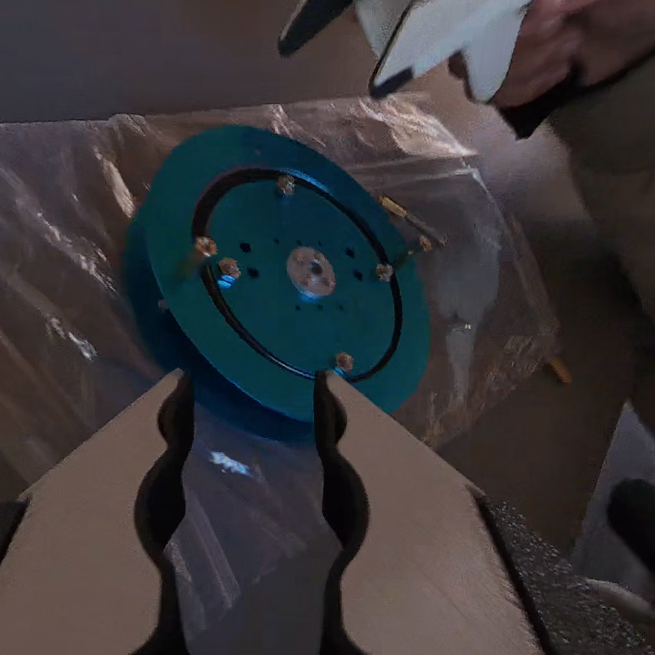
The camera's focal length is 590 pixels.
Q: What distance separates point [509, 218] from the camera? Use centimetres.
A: 38.8 cm.
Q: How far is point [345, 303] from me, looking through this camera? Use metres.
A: 0.226 m.
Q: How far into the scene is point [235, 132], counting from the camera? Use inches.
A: 9.2 in.
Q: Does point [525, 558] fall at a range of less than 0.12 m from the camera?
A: Yes.
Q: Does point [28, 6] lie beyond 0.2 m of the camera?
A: Yes.
